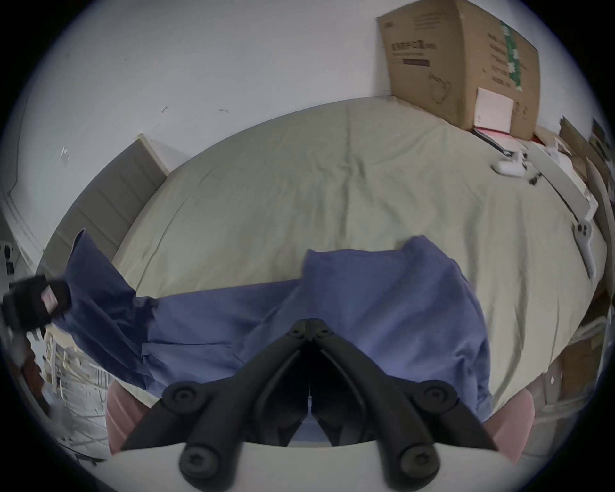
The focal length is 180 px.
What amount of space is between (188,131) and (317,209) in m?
1.110

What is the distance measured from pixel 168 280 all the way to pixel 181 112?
41.33 inches

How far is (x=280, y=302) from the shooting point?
7.57 inches

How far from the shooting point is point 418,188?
0.247m

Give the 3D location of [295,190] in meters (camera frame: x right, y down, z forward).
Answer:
(-0.022, -0.102, 0.323)

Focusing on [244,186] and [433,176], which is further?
[244,186]

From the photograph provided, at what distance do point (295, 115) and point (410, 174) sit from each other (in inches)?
28.40

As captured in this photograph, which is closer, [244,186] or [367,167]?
[367,167]

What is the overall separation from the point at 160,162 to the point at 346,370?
1463 mm

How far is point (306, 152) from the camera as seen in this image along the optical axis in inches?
16.16

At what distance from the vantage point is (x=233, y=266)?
0.843 feet

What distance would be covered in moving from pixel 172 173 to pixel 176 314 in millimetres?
1144

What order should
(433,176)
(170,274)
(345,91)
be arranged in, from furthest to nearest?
(345,91), (170,274), (433,176)

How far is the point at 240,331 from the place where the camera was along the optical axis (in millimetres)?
186

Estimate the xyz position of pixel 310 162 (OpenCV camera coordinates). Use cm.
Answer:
(0.8, -18.4, 37.3)

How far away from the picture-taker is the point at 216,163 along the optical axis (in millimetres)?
595

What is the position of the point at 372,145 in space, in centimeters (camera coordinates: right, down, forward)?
(14.8, -22.8, 35.7)

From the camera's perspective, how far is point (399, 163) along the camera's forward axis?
0.295 meters

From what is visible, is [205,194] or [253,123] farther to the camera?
[253,123]

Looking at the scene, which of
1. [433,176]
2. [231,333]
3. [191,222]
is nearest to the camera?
[231,333]

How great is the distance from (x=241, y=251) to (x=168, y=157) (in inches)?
47.92

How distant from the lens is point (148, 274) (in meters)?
0.324

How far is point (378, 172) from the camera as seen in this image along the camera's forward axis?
11.50 inches
